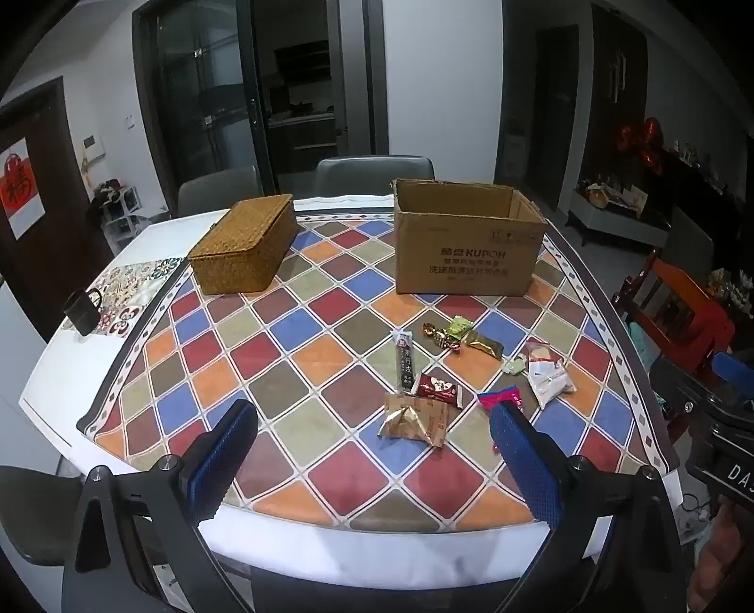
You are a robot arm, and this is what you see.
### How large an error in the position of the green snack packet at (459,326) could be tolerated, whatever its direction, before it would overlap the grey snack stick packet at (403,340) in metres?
approx. 0.051 metres

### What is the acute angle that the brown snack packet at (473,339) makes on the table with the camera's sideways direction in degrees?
approx. 31°

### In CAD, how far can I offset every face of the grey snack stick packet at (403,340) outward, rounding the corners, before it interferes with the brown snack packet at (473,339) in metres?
approx. 0.077 metres

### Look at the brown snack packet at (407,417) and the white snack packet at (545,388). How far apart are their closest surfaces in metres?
approx. 0.117 metres

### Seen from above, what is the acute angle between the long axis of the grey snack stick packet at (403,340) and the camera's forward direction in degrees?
approx. 0°

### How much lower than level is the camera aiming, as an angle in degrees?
approx. 43°

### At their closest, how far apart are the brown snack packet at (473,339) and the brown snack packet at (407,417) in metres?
approx. 0.106 metres

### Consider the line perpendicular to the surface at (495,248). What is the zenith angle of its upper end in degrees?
approx. 88°

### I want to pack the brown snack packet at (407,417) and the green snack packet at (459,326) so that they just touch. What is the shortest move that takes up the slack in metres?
approx. 0.112 metres

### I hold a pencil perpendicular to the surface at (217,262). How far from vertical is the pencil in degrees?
approx. 87°

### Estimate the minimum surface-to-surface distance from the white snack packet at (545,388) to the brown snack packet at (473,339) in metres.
approx. 0.051 metres

